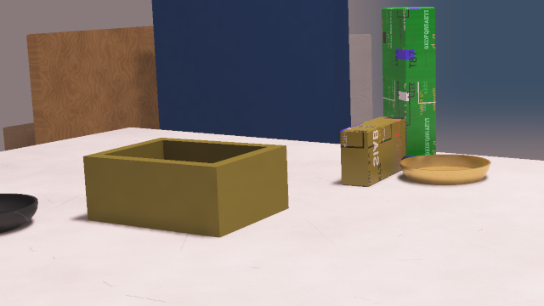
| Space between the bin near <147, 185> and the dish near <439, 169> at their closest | 8.5 cm |
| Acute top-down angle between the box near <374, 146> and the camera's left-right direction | 60 degrees |
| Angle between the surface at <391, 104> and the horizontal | 90 degrees |
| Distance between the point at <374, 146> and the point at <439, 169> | 5.1 cm |
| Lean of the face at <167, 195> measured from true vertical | 0 degrees |
